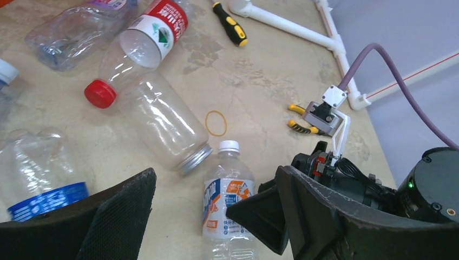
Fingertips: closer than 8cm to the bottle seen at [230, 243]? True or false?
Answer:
False
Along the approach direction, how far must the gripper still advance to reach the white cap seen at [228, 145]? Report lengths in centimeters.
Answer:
13.4cm
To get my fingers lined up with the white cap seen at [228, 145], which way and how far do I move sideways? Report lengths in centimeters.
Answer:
Right by 0.2cm
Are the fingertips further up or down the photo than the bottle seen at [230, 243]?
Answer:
Up
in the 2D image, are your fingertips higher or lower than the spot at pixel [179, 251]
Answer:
Higher
